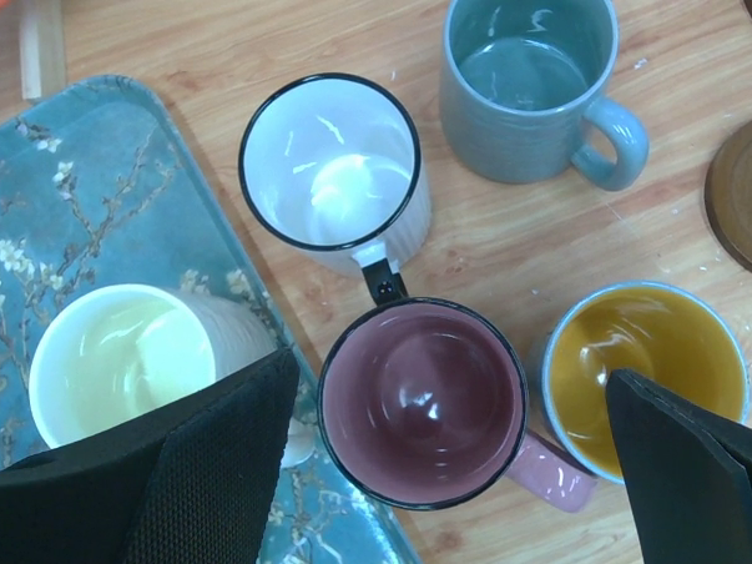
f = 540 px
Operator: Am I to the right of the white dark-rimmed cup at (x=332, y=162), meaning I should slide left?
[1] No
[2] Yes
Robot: 2
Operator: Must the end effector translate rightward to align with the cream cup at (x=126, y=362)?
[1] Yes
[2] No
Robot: 2
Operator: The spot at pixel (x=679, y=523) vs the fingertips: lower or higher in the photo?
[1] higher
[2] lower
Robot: 2
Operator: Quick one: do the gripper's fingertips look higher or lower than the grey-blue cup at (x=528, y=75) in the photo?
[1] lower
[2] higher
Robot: 1
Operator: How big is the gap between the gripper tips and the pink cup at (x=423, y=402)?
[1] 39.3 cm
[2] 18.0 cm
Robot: 2
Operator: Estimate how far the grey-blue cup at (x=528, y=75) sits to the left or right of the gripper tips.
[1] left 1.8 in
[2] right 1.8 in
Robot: 2
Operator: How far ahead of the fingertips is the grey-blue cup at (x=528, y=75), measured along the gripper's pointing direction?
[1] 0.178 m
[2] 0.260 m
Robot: 2
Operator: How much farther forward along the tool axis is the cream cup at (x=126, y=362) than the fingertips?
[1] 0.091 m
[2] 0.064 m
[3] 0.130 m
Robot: 1
